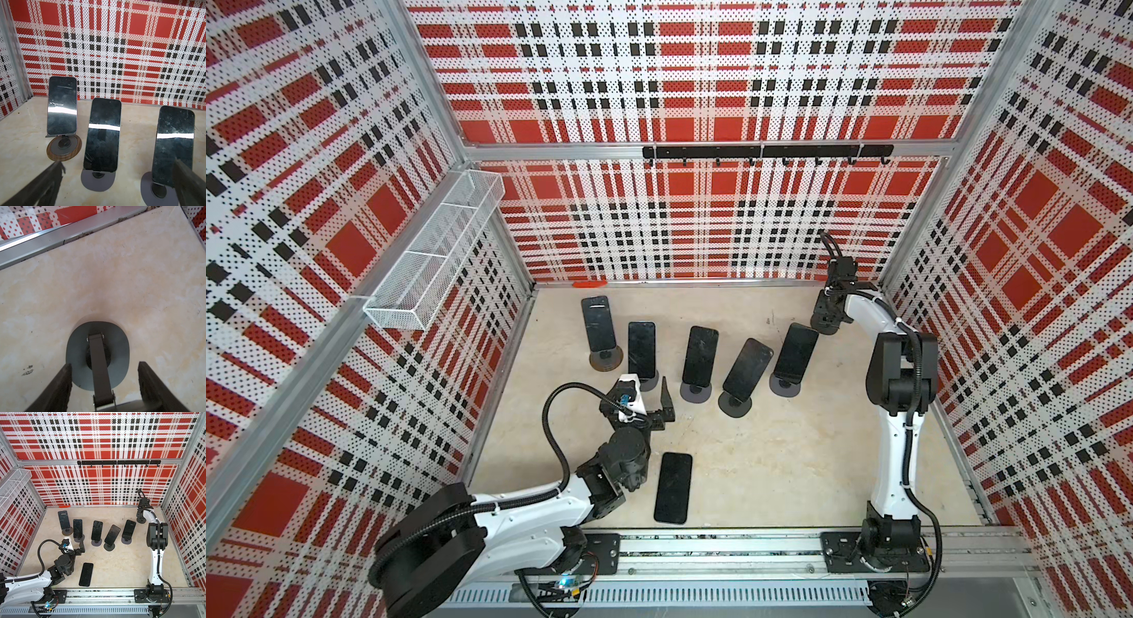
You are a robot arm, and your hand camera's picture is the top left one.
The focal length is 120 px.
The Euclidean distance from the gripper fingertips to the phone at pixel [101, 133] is 16.0 centimetres.
